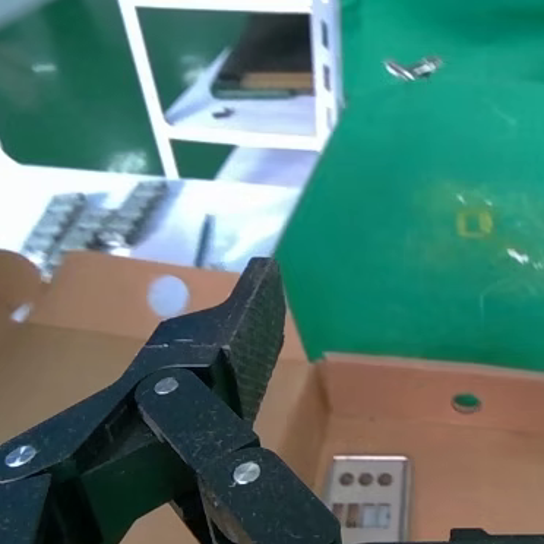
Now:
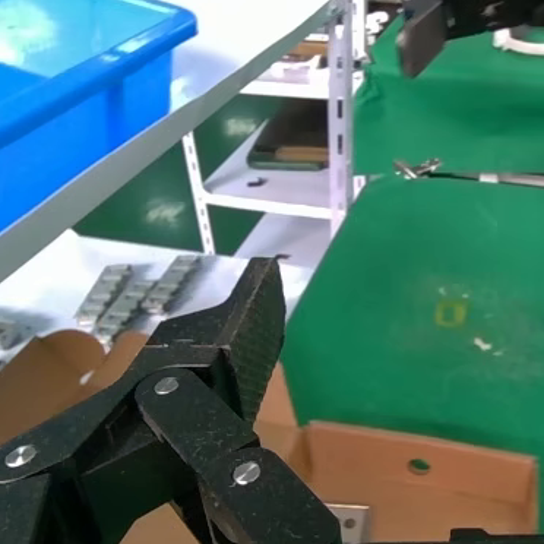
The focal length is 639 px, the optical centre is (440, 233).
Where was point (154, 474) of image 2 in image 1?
on the gripper
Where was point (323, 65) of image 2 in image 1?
out of view
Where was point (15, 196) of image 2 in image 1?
out of view
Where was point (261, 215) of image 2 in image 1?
[232, 149]
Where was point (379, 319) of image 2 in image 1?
[391, 233]
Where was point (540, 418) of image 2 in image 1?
out of view
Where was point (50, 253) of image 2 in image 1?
out of view
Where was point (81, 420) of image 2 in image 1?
on the gripper
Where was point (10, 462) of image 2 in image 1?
on the gripper
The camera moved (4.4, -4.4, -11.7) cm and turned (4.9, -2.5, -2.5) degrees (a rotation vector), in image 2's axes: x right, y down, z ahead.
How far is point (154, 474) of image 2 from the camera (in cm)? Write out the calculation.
Match in image 1: it moves with the camera, so can't triangulate
Depth ≈ 10.3 cm
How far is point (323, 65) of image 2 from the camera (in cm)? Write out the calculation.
Match in image 1: out of view, so can't triangulate
Depth ≈ 155.4 cm
